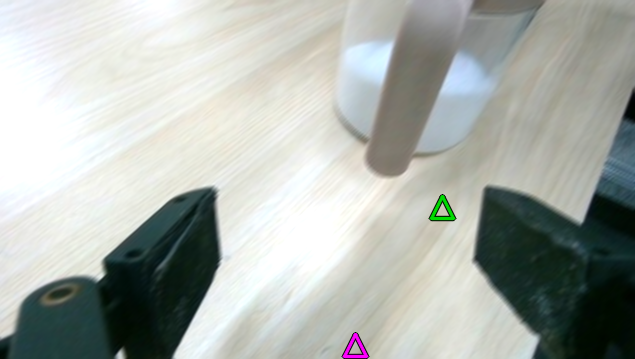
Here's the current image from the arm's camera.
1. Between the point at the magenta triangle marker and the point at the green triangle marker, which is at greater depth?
point at the green triangle marker
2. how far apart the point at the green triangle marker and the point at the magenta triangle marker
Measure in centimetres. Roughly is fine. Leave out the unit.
8
